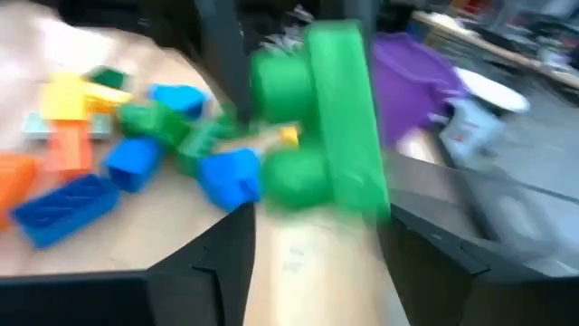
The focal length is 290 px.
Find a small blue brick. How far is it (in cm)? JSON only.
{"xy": [61, 212], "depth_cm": 22.0}
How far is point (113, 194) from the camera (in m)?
0.244
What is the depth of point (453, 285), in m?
0.064
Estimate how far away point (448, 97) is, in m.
0.384
